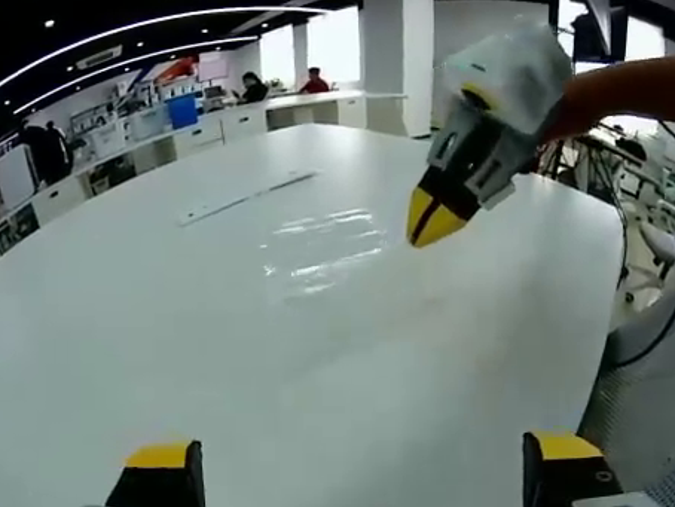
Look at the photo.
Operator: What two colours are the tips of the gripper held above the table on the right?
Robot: yellow and black
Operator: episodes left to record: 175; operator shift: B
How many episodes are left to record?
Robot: There are 175 episodes left to record.
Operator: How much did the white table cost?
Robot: I can't tell the table's price from the photo.
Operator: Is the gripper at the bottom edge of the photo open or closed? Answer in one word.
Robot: Open
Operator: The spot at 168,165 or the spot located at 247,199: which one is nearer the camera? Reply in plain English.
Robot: Between the spot at 168,165 and the spot located at 247,199, the one that comes first in depth is the spot located at 247,199.
